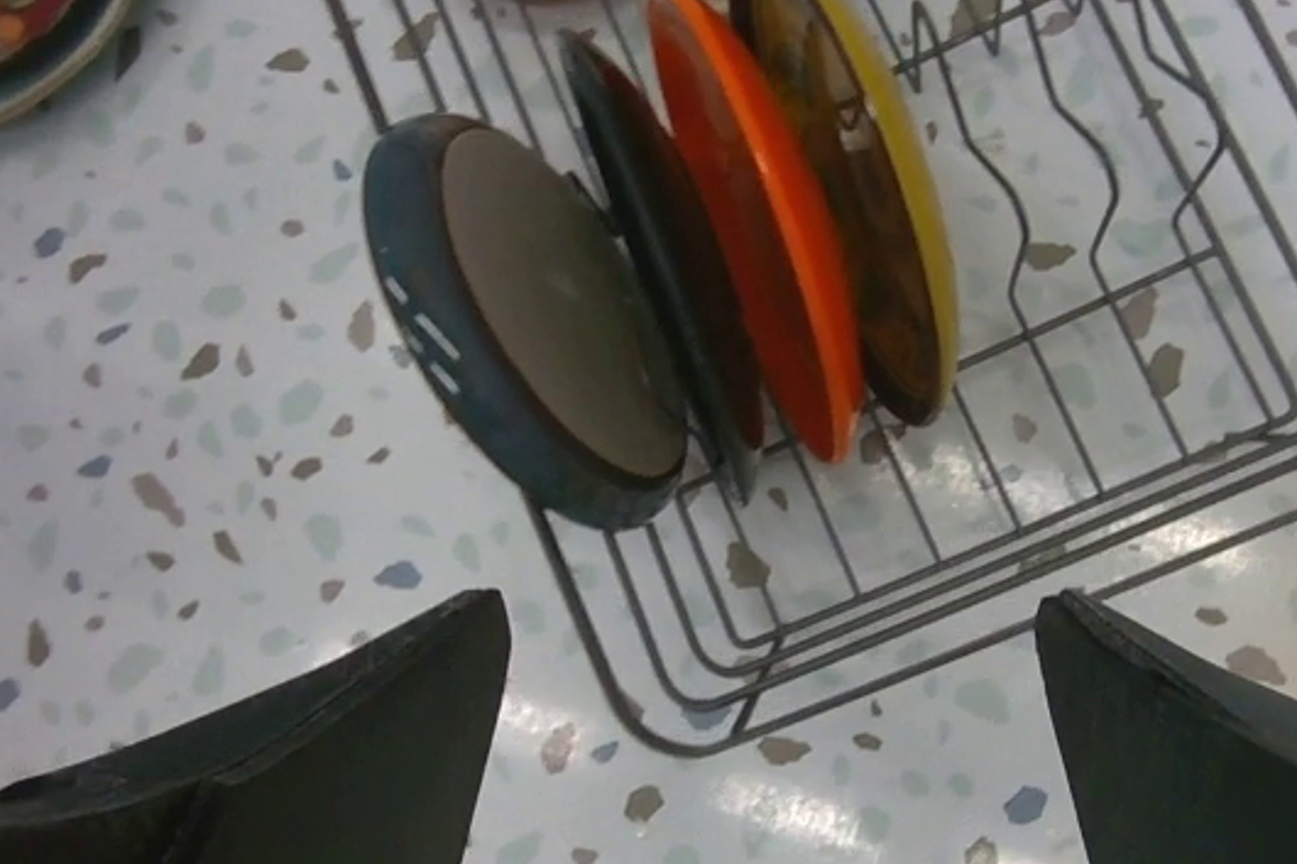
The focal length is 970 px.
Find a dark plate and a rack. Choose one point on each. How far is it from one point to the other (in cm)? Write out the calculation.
Dark plate: pixel (515, 297), depth ≈ 26.1 cm
Rack: pixel (1200, 365), depth ≈ 34.7 cm
Difference across the image ≈ 22.5 cm
Depth difference = 34.7 - 26.1 = 8.6 cm
Distance = sqrt(difference across the image^2 + depth difference^2) = sqrt(22.5^2 + 8.6^2) = 24.1 cm
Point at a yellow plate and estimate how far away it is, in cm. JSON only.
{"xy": [823, 67], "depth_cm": 23.5}
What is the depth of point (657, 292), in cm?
23.1
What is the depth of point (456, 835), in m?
0.127
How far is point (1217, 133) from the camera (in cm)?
35.2
